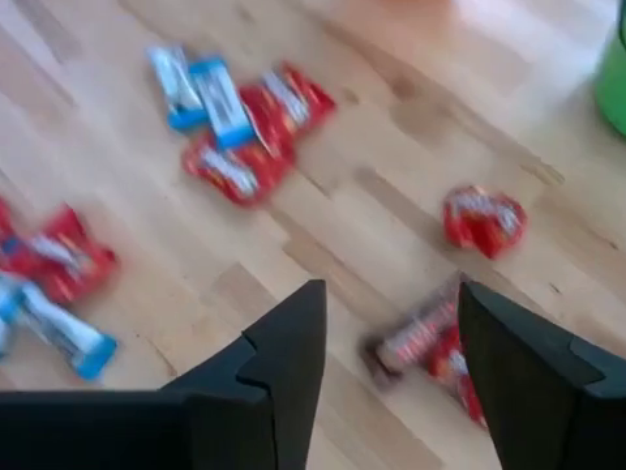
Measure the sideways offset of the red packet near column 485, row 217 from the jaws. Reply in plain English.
My estimate is 8.2 cm to the right.
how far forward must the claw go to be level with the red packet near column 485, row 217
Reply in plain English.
The red packet near column 485, row 217 is 20.9 cm ahead.
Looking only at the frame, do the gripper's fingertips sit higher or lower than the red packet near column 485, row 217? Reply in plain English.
The gripper's fingertips are lower in the frame.
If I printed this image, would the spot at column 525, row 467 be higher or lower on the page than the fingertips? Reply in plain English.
In the image, the spot at column 525, row 467 appears lower than the fingertips.
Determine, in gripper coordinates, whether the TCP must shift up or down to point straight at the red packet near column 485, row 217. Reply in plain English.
Shift down.
